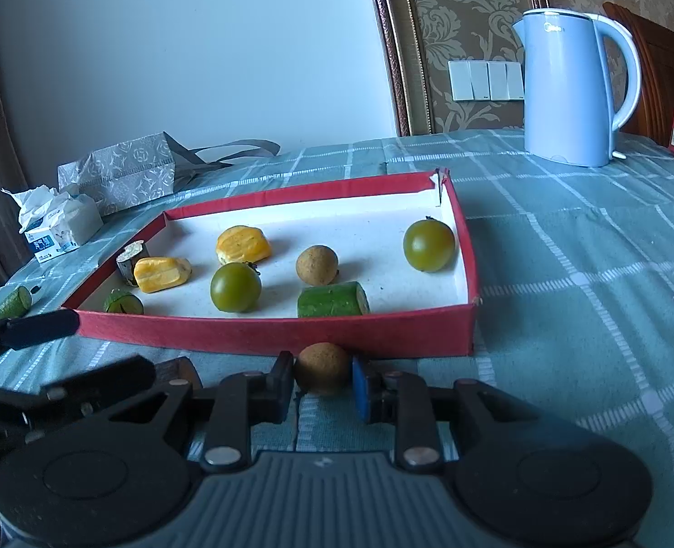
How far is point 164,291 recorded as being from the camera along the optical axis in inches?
10.62

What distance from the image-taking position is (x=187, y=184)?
1.899ft

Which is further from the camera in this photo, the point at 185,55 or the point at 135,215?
the point at 185,55

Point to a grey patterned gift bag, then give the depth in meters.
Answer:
(121,171), 0.519 meters

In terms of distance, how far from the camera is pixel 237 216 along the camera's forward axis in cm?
35.2

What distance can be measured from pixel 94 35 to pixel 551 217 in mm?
1100

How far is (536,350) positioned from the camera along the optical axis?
0.516 feet

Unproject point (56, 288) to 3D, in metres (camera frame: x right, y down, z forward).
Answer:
(-0.371, 0.018, 0.336)

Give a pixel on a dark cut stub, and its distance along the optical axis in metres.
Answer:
(131, 260), 0.277 metres

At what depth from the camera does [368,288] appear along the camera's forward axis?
227 millimetres

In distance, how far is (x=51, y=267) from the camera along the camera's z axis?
40.3 centimetres

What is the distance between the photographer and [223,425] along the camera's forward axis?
65mm

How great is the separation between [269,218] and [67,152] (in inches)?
37.16

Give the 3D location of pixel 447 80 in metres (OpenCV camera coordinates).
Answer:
(0.236, -0.405, 0.605)

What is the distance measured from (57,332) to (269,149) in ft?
1.816

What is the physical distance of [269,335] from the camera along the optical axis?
17.2 cm

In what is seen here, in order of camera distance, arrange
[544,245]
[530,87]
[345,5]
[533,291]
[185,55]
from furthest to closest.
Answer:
[185,55], [345,5], [530,87], [544,245], [533,291]

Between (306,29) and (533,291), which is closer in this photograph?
(533,291)

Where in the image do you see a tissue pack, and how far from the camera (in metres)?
(59, 223), 0.418 metres

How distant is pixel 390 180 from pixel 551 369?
0.222 metres

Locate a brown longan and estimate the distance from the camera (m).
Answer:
(323,368), 0.128 m

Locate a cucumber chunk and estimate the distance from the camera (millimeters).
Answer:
[333,299], 170 millimeters

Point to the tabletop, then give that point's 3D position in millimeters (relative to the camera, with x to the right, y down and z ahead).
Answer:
[584, 269], at (182, -4, 201)
